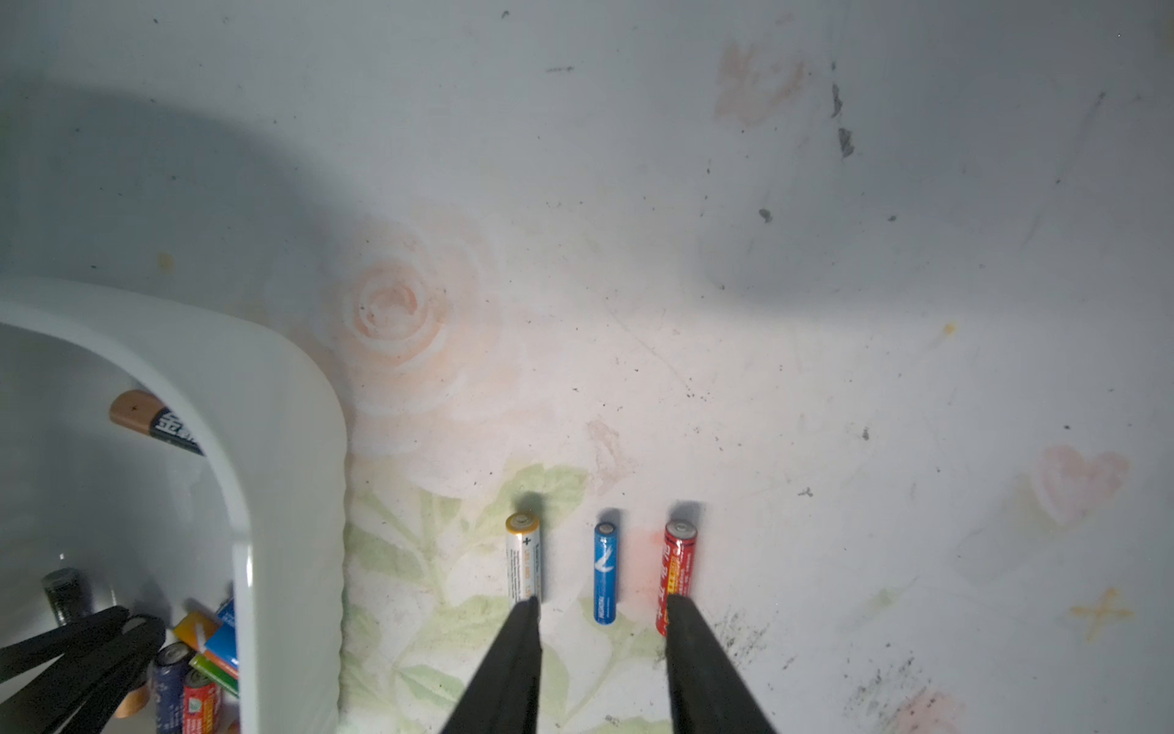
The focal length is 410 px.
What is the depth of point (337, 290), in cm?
16.2
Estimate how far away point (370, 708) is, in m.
0.215
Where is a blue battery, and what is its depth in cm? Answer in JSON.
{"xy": [605, 531], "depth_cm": 17.7}
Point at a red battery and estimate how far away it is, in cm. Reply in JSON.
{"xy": [679, 531], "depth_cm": 17.5}
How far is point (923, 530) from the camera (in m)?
0.178
